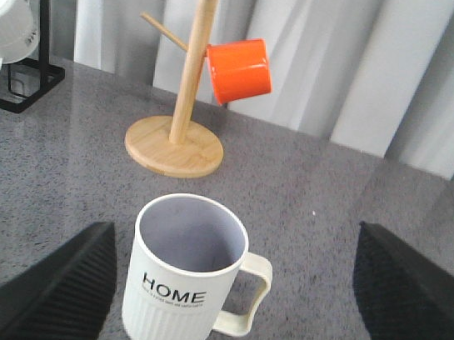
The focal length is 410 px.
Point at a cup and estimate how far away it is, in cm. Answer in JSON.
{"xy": [190, 250], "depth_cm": 35.3}
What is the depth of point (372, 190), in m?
0.599
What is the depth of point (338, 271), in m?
0.443
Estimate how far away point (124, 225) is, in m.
0.413
